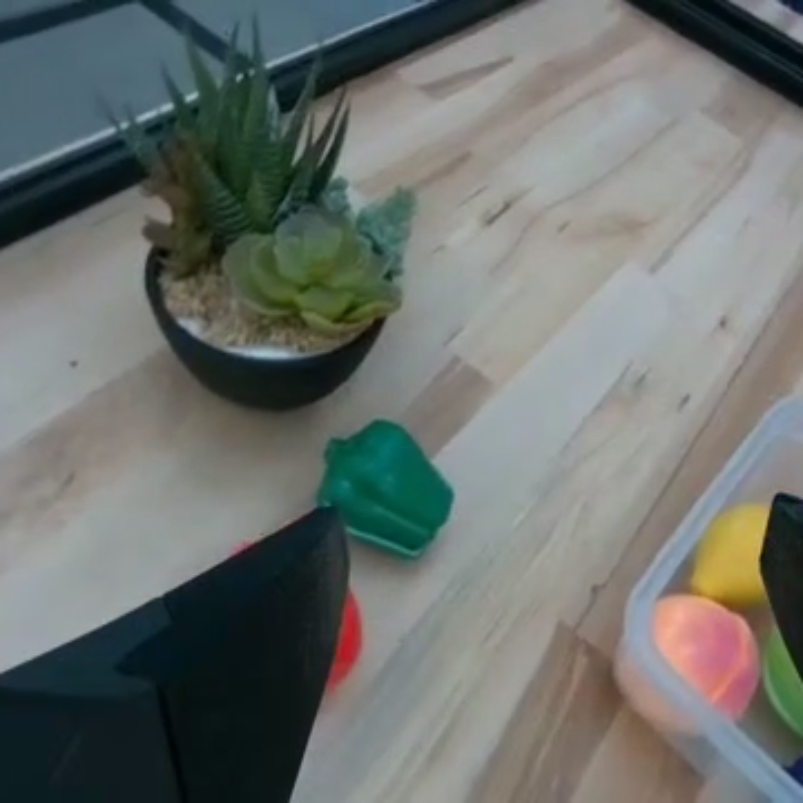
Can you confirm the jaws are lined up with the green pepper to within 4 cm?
No
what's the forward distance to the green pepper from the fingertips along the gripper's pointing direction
16 cm
